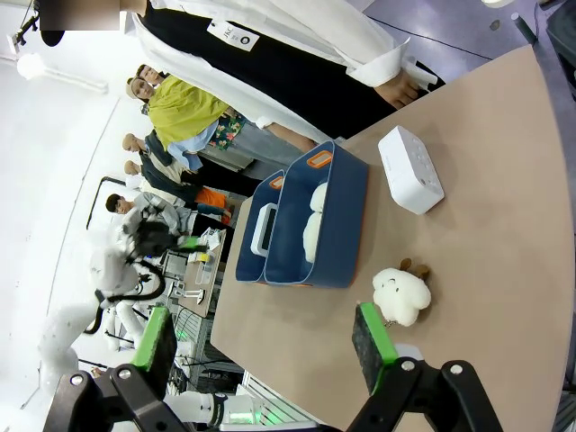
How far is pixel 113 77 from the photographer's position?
4.348 meters

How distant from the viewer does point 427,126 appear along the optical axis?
519 millimetres

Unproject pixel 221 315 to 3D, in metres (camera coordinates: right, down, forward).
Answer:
(-0.252, 0.349, 1.176)

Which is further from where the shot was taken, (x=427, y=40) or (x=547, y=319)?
(x=427, y=40)

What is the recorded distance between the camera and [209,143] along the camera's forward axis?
2.222m

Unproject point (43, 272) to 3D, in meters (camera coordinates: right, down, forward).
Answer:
(-3.623, 0.734, 3.810)

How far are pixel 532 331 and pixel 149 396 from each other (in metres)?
0.362

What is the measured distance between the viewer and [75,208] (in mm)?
4242

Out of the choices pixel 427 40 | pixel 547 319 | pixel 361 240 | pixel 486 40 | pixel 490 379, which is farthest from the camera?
pixel 427 40

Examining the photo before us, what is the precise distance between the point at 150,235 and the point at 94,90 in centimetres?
539.0

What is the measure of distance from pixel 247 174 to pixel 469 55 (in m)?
2.506

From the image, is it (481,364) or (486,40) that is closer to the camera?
(481,364)

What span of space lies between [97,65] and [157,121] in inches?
127.66

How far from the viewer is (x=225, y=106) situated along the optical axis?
6.996 feet

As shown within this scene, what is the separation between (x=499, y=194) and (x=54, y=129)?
578.1 centimetres

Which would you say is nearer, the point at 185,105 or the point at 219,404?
the point at 219,404

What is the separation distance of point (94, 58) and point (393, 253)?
206.88 inches

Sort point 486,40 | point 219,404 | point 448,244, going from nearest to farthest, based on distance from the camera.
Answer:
point 448,244 < point 219,404 < point 486,40

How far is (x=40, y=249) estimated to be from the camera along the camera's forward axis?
12.616ft

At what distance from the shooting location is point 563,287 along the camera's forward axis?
24.8 cm

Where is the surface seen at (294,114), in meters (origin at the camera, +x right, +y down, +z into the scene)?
(0.015, -0.265, 0.770)

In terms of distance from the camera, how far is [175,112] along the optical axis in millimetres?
2139

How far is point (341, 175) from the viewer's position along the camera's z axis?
0.583 metres
